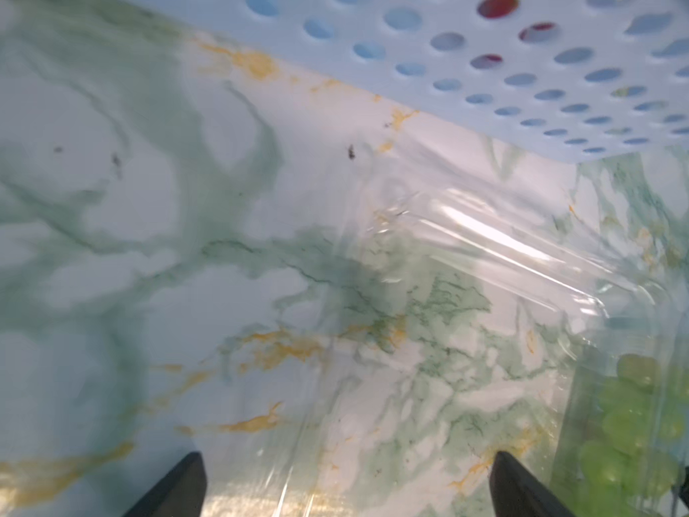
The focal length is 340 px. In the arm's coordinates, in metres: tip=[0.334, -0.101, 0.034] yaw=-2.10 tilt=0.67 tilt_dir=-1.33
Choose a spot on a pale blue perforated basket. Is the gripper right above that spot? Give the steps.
Pale blue perforated basket: at (580, 78)
Where the gripper would land: (306, 433)
Gap right in the image ≈ 0.063 m
Gap up in the image ≈ 0.105 m
Image right, in the arm's axes = (cos(yaw), sin(yaw)) = (cos(-2.10), sin(-2.10)) = (-0.505, -0.863)
Image up, in the arm's axes = (-sin(yaw), cos(yaw)) = (0.863, -0.505)
Move = gap right * image right + gap up * image up = 0.063 * (-0.505, -0.863) + 0.105 * (0.863, -0.505) = (0.059, -0.107) m
Target = tip + move = (0.334, -0.101) + (0.059, -0.107) = (0.393, -0.208) m
Length of the move = sqrt(0.059^2 + (-0.107)^2) = 0.122 m
Lined up (within 0.02 m)? 0.122 >= 0.02, so no
